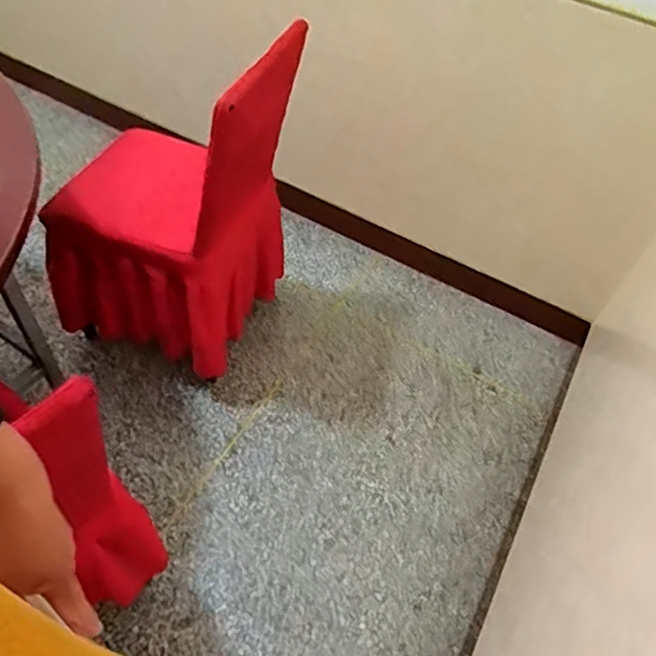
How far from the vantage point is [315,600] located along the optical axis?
1295 millimetres

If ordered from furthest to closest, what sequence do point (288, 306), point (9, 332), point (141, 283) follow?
point (288, 306), point (141, 283), point (9, 332)

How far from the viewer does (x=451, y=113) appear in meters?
1.803

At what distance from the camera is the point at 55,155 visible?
2.261 metres

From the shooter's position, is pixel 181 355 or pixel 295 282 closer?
pixel 181 355

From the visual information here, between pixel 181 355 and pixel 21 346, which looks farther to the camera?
pixel 181 355

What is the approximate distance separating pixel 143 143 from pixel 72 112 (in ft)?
4.258

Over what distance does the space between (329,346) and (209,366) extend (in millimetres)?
411

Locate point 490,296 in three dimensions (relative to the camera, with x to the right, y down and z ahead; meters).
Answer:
(0.552, -0.107, 1.951)

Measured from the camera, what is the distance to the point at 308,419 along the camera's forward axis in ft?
5.196

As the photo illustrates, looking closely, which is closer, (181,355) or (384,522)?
(384,522)

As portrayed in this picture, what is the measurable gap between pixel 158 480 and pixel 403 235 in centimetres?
114.4

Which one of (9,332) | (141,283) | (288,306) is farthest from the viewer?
(288,306)

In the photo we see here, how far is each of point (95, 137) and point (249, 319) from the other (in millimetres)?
1234

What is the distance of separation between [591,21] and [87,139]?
1.907 m

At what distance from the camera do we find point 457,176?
6.164 feet

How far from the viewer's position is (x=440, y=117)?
5.975ft

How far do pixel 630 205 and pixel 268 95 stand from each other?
1055 millimetres

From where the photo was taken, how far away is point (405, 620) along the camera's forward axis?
1.287 meters

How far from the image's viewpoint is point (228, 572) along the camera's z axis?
1321 millimetres

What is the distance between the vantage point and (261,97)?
1.138 meters

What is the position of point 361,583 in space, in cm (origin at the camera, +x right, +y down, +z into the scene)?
(7.8, 59.1, 133.0)

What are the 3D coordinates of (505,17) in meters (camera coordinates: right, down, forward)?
(0.483, -0.846, 1.562)
